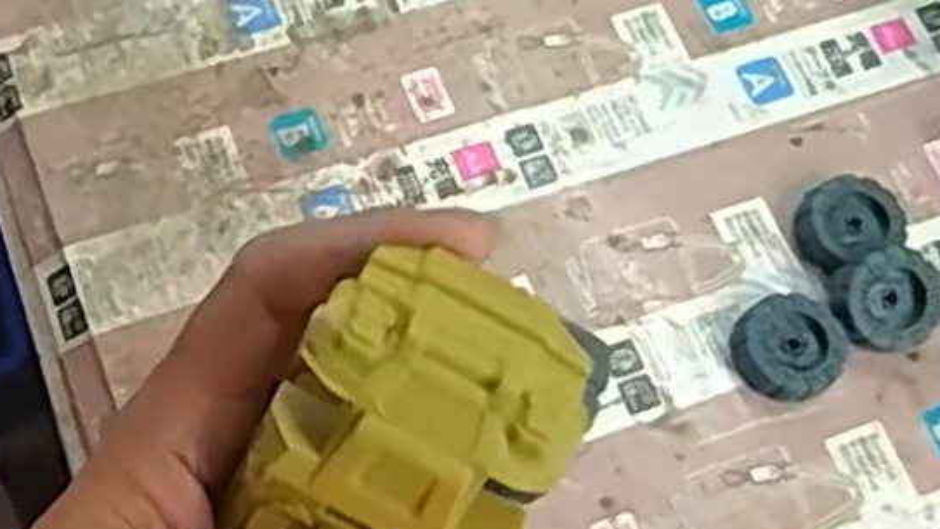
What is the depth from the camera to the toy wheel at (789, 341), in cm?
42.1
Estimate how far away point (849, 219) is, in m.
0.43
